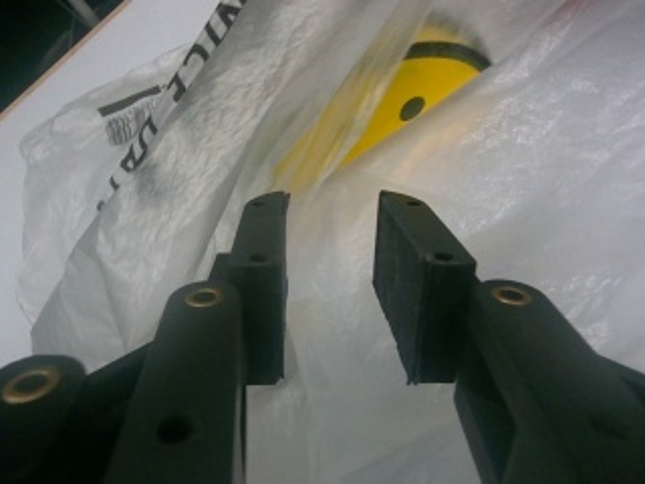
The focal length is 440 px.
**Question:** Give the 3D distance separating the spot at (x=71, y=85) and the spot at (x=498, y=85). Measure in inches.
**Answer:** 12.0 inches

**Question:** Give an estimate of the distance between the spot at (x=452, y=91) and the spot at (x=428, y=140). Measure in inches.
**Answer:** 1.1 inches

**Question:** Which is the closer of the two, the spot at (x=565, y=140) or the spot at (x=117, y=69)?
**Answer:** the spot at (x=565, y=140)

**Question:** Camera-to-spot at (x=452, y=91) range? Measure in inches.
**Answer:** 8.2 inches

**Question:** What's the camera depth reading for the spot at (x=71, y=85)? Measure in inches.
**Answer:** 12.9 inches

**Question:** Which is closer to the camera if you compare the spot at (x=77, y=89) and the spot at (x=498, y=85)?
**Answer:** the spot at (x=498, y=85)

